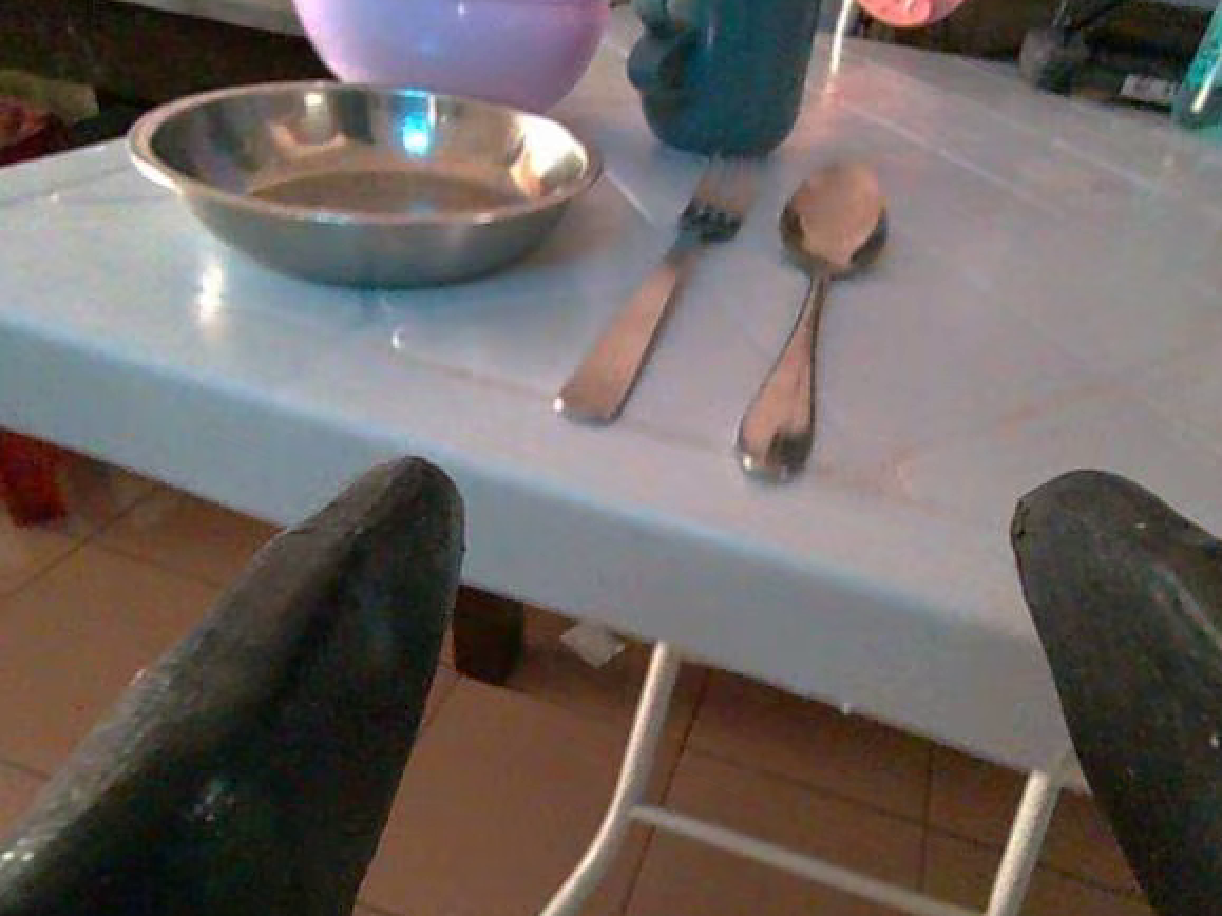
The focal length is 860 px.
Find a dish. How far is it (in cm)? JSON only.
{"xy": [361, 172], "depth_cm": 30.4}
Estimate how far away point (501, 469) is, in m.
0.179
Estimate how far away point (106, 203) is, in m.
0.272
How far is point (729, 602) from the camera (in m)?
0.170
